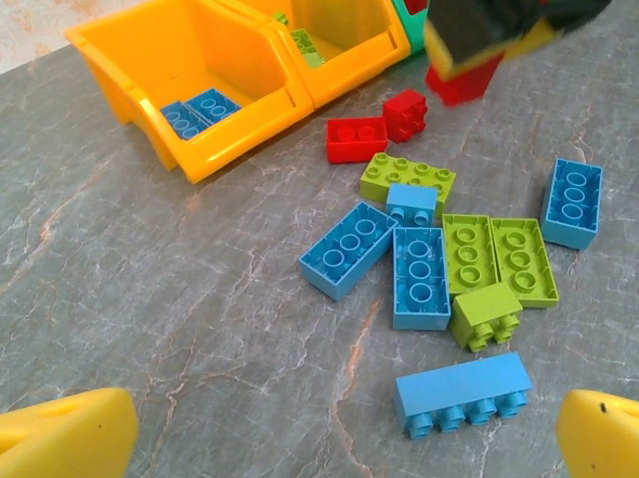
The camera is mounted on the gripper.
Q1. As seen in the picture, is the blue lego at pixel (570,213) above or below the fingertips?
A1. Above

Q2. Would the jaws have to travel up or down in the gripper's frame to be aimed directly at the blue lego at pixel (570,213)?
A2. Down

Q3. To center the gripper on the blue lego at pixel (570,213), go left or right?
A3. Right

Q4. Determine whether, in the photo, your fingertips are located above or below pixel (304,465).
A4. Above

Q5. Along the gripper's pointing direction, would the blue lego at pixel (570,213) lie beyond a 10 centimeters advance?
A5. Yes

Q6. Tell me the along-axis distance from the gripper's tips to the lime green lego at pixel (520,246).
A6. 18.3 centimeters

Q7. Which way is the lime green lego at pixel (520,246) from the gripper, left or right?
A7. Right

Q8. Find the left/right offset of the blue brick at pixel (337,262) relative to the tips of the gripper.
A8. Left: 0.6 centimeters

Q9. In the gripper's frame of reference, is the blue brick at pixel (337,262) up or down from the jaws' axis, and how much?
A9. Down: 5.4 centimeters

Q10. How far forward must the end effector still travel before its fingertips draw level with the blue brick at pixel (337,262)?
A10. 17.6 centimeters

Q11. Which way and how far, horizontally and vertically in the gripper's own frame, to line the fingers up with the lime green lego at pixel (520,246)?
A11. Right: 11.3 centimeters and down: 4.5 centimeters

